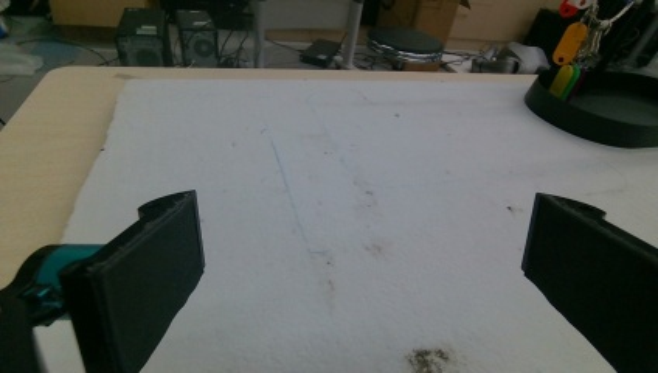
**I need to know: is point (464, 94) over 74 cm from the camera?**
No.

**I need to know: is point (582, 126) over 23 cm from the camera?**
Yes.

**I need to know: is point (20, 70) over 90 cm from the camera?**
Yes.

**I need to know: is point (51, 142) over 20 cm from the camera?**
Yes.

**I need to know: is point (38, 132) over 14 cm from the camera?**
Yes.

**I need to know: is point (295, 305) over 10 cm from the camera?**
Yes.

